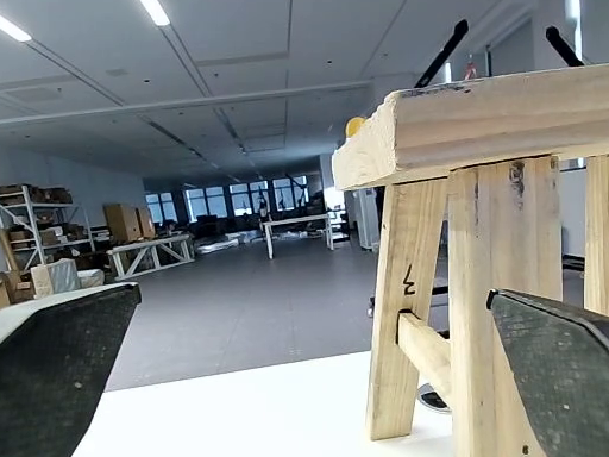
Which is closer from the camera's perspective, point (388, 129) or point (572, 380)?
point (572, 380)

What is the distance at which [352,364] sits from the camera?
429mm

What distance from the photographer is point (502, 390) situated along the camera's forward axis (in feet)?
0.379

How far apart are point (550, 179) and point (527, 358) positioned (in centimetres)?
8.6

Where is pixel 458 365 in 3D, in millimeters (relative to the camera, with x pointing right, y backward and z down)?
(55, -122, 49)

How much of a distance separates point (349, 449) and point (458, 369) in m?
0.208

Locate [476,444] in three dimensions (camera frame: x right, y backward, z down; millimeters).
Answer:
(60, -117, 76)

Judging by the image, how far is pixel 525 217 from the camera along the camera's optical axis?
131mm

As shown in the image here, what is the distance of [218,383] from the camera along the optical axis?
0.432 metres

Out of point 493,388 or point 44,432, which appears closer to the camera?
point 44,432

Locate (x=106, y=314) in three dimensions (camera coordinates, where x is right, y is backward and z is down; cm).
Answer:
(-4.4, -8.1, 1.9)

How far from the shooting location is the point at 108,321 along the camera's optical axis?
8.1cm

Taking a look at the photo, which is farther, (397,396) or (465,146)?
(397,396)

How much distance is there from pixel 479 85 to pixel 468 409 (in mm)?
108

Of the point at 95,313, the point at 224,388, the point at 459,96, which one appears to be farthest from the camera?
the point at 224,388

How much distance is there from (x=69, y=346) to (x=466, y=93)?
0.124 meters

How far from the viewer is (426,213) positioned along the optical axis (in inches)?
9.04

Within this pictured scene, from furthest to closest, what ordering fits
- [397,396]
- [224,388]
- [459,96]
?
[224,388] > [397,396] > [459,96]

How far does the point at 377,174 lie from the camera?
0.463 ft

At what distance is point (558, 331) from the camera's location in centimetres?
6.6

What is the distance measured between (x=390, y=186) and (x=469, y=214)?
98 mm

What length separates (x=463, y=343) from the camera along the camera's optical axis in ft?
0.391

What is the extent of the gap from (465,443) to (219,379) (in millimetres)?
383
